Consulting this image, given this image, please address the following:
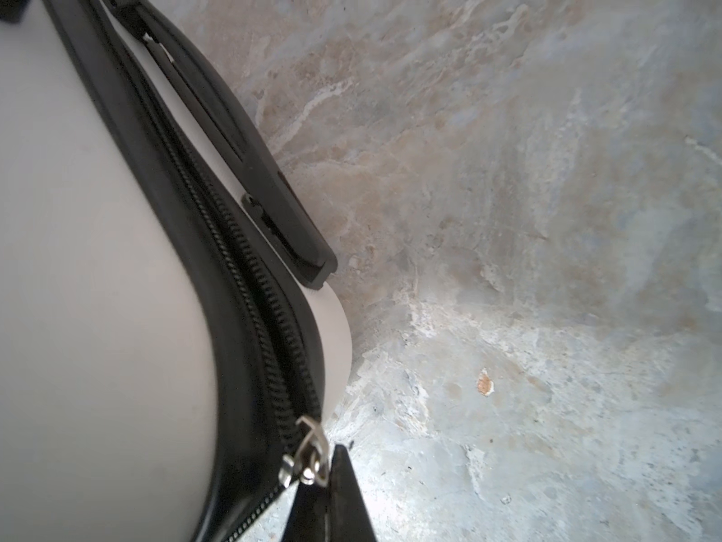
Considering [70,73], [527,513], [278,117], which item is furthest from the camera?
[278,117]

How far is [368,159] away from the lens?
0.19 meters

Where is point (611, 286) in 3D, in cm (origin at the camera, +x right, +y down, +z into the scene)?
(11.2, 0.8, 15.5)

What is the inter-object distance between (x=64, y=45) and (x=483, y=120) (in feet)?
0.56

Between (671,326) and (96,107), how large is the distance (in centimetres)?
21.9

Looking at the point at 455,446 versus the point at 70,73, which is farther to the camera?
the point at 455,446

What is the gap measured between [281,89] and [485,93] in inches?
4.97

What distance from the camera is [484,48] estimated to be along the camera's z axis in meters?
0.18

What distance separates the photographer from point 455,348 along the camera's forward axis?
16.9cm

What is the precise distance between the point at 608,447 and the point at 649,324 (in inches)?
2.15

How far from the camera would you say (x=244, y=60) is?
21.8cm

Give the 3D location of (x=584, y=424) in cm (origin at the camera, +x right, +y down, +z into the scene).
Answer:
(10.3, 6.8, 15.4)

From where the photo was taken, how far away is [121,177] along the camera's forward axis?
0.208 ft

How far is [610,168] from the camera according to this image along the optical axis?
0.16 meters

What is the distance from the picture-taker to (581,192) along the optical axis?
0.16 m

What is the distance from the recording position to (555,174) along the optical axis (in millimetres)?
164

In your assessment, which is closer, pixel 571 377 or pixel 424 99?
pixel 571 377

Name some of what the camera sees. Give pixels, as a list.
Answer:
- zipper (231, 262)
